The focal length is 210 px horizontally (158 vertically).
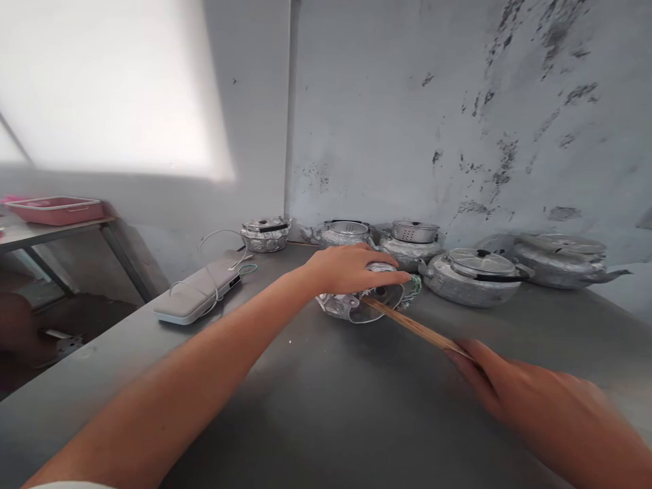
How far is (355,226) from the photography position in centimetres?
64.0

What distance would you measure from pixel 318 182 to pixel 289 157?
11.8 centimetres

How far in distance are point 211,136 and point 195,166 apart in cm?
14.0

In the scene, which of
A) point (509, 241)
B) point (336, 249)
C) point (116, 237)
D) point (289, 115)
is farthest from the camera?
point (116, 237)

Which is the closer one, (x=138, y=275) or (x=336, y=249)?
(x=336, y=249)

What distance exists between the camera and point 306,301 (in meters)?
0.236

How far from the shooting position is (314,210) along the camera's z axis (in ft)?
2.200

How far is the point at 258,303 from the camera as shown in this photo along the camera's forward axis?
21.8 centimetres

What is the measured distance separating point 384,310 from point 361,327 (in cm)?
7.3

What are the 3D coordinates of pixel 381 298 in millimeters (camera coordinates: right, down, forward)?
(101, 130, 399)

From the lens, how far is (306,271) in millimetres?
256

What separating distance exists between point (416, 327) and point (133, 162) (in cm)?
105.9

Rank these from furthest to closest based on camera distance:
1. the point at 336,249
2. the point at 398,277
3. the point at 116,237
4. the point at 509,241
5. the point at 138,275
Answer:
the point at 138,275, the point at 116,237, the point at 509,241, the point at 336,249, the point at 398,277

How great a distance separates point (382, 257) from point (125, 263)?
136.1 centimetres

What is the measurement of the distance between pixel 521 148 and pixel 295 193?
20.95 inches

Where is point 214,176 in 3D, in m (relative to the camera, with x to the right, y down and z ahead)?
(-0.365, -0.294, 0.662)

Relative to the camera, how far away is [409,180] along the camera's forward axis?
0.563 metres

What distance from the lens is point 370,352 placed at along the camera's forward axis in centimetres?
30.8

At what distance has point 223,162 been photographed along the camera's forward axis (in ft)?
2.049

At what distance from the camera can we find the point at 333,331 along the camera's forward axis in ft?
1.129

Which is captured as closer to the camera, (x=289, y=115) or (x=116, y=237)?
(x=289, y=115)

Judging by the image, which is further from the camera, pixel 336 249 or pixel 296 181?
pixel 296 181

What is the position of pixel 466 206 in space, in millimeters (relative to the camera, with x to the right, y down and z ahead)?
(356, -127, 583)
